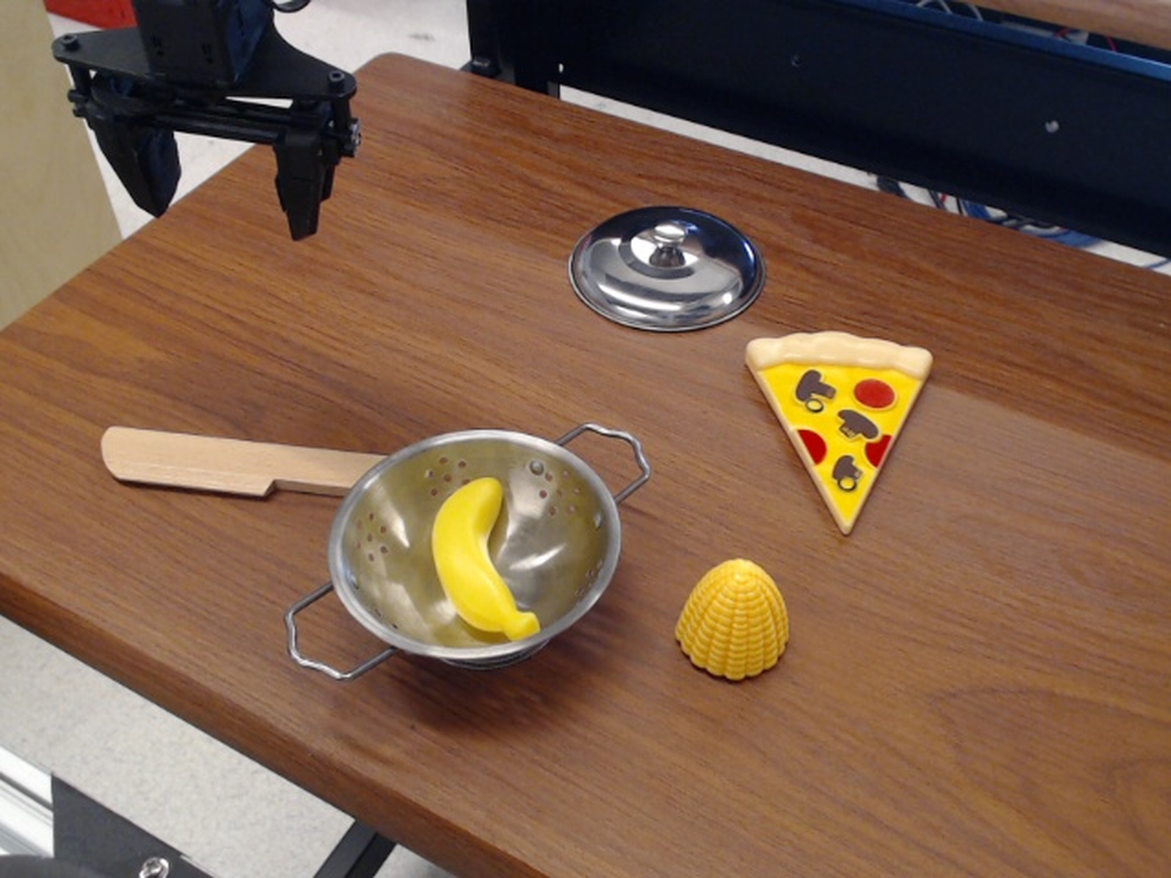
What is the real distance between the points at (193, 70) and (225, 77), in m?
0.011
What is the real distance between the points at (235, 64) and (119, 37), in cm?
4.9
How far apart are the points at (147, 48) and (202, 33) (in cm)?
2.2
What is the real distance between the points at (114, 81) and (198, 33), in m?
0.051
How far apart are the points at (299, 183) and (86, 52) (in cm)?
7.9
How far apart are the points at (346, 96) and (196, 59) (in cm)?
4.8
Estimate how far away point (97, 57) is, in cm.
37.1
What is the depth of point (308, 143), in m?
0.380
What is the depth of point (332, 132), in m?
0.388
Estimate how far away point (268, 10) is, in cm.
38.7
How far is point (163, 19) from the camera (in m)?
0.347
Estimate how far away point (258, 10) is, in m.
0.378
